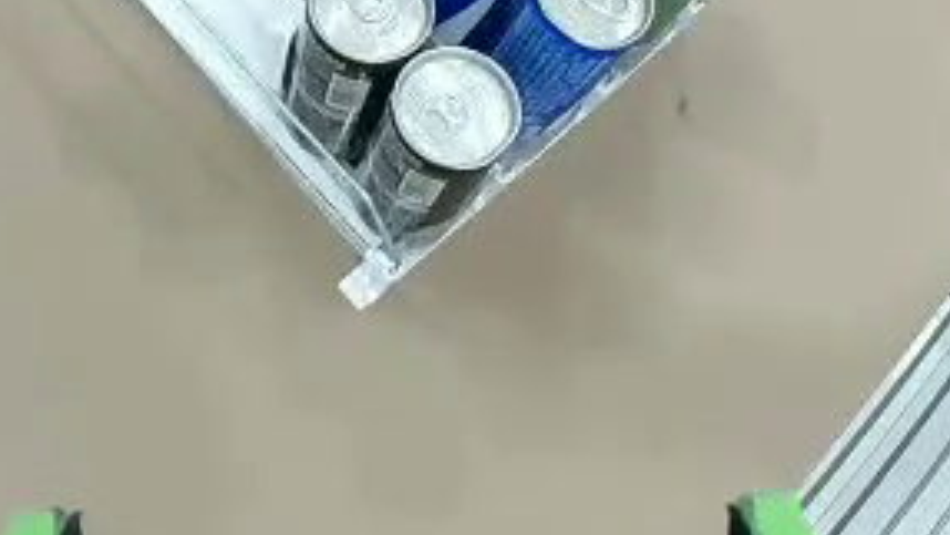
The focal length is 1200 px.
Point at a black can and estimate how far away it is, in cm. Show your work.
Position in the image: (373, 8)
Opposite edges: (306, 21), (398, 75)
Span in the image = √((398 − 306)² + (75 − 21)²) = 107 px
Physical span ≈ 4.2 cm
Depth = focal length × physical span / span in the image = 1200 × 4.2 / 107 = 47.1 cm
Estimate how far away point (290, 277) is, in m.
0.562
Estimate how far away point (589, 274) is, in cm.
59.4
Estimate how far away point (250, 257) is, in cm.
56.1
